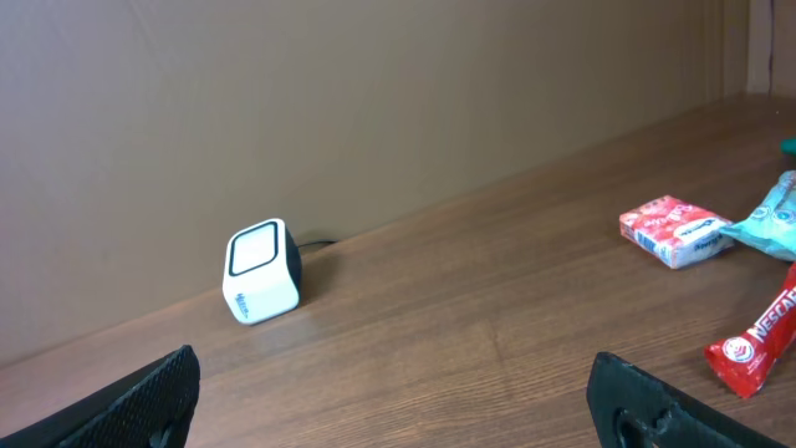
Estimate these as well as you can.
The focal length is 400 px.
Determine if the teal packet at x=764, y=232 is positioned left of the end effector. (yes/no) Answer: no
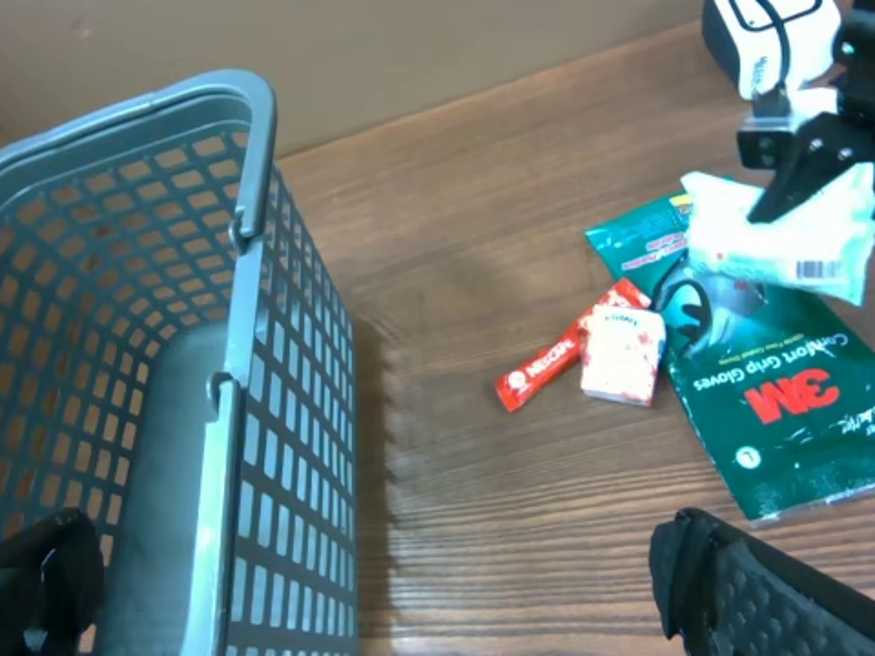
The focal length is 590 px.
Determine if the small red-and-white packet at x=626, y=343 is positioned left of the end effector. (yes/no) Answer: no
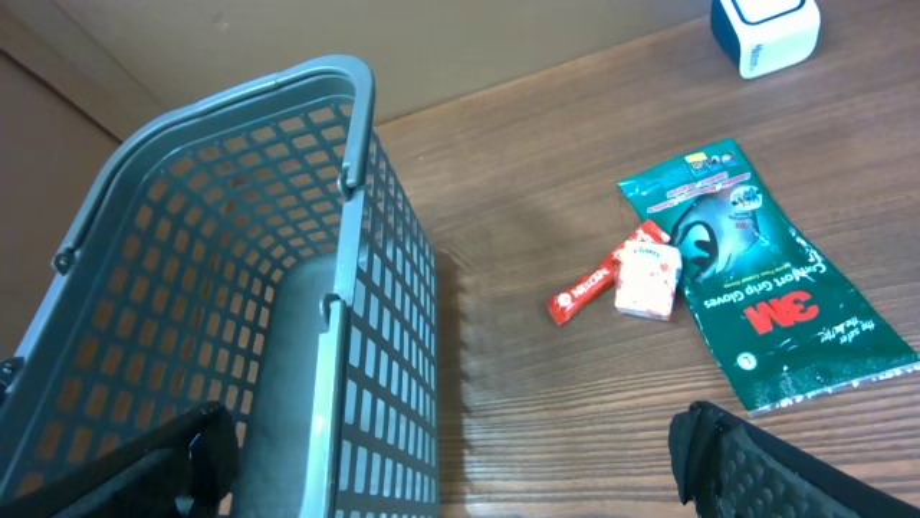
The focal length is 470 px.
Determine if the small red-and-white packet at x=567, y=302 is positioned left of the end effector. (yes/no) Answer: no
